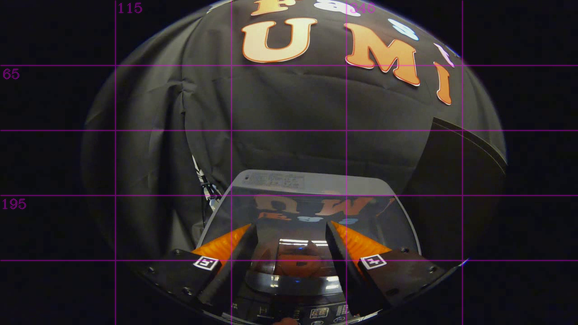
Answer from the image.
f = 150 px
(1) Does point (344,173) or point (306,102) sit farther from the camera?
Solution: point (344,173)
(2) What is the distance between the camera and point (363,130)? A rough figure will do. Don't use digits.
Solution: fifty-four centimetres
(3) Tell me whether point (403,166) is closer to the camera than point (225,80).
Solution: no
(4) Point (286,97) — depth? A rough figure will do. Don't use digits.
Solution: fifty-one centimetres
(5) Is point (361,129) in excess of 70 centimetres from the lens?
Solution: no
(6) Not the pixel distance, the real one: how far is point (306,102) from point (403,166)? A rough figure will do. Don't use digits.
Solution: sixty centimetres
